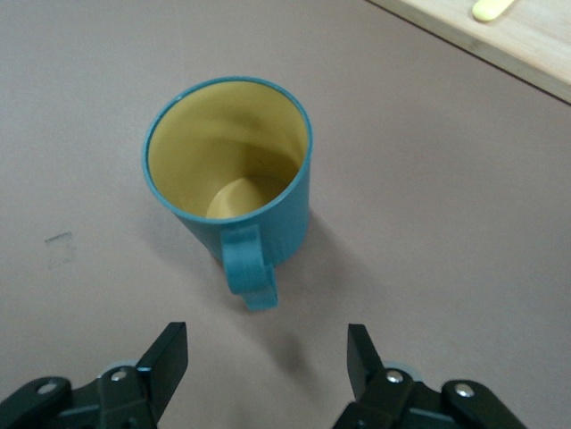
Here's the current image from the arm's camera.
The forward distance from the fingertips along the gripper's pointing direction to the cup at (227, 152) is 0.068 m.
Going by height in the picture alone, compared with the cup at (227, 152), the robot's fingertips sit lower.
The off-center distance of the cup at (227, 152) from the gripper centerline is 0.029 m to the left.
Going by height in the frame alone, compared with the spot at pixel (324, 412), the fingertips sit higher.
